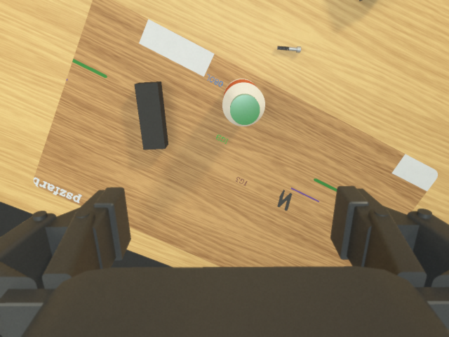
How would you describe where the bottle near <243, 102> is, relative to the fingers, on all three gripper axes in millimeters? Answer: right 16, then up 8, then forward 202
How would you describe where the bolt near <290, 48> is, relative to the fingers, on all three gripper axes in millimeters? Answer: right 79, then up 53, then forward 315
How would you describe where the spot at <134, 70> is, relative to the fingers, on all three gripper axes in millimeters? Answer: left 121, then up 26, then forward 322
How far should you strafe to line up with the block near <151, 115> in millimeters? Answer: left 96
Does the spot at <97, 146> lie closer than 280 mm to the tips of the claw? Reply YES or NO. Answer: NO
